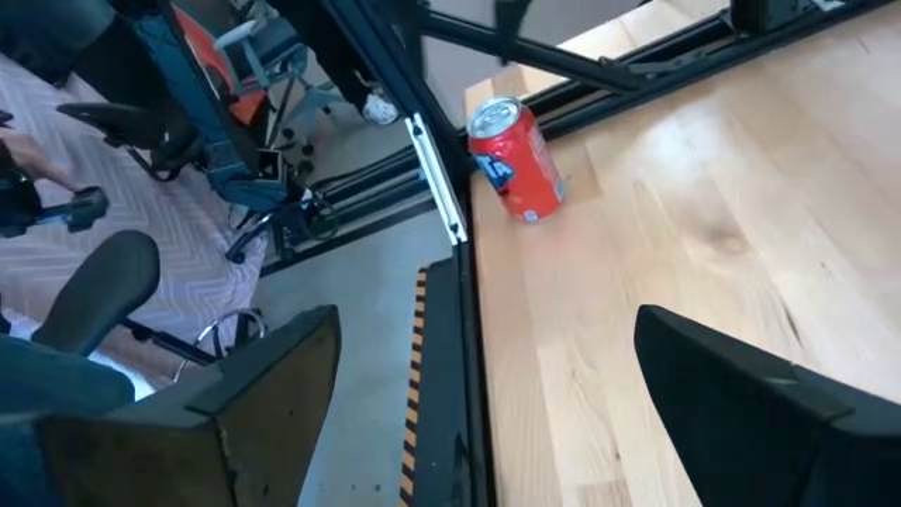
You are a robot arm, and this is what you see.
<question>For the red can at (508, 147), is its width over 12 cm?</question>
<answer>no</answer>
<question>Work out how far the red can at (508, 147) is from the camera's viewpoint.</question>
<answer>41.4 cm</answer>
